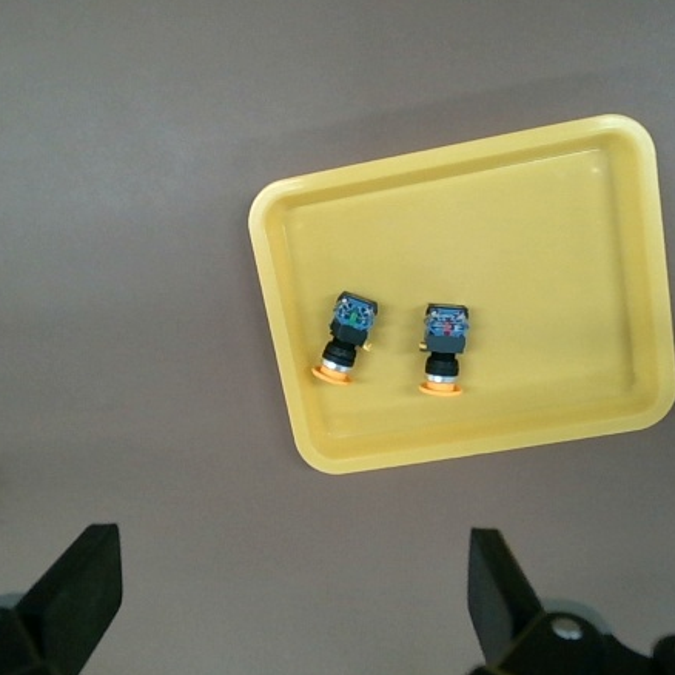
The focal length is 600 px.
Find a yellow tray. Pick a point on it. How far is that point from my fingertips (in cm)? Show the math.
Where the fingertips would meet: at (302, 543), depth ≈ 16.4 cm
Yellow tray: at (530, 230), depth ≈ 51.2 cm
Forward = object depth - fingertip depth = 51.2 - 16.4 = 34.8 cm
Right of the fingertips ≈ 17.4 cm
Down from the fingertips ≈ -14.2 cm
Straight-line distance = sqrt(forward^2 + right^2 + down^2) = sqrt(34.8^2 + 17.4^2 + (-14.2)^2) = 41.4 cm
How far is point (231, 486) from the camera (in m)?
0.584
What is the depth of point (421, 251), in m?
0.525
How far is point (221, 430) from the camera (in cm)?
57.4
